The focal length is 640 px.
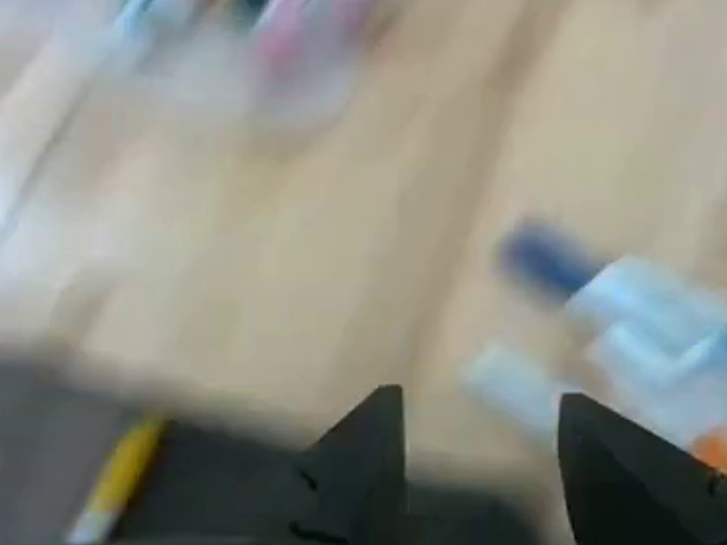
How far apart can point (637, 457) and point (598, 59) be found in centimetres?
25.4

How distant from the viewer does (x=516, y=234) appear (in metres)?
0.266

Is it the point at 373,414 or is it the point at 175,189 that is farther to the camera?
the point at 175,189

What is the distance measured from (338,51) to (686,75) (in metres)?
0.159

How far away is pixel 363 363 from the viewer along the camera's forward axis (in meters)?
0.262

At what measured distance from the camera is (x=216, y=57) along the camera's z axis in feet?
1.098

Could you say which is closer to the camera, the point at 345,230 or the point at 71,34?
the point at 345,230

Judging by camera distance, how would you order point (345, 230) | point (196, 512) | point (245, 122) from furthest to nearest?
point (245, 122), point (345, 230), point (196, 512)

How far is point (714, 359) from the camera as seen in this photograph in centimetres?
22.4

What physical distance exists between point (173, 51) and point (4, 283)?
0.460 ft

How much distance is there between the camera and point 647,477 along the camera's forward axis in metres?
0.070

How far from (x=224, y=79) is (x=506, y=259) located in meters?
0.170

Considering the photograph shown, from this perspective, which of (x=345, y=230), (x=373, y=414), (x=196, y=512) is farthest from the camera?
(x=345, y=230)

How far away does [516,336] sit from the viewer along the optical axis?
0.251m

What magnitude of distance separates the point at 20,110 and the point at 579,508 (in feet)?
1.161

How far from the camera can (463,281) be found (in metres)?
0.264

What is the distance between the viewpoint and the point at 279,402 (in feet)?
0.867

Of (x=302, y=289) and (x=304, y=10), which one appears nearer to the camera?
(x=302, y=289)

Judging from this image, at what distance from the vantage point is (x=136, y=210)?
313 millimetres

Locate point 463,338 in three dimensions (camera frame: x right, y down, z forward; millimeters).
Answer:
(41, 27, 256)

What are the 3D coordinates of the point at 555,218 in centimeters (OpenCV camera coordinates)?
(8.2, -2.3, 26.5)

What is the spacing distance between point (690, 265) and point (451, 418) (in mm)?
115

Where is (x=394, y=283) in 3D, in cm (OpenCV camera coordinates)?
(1.4, 0.5, 27.1)
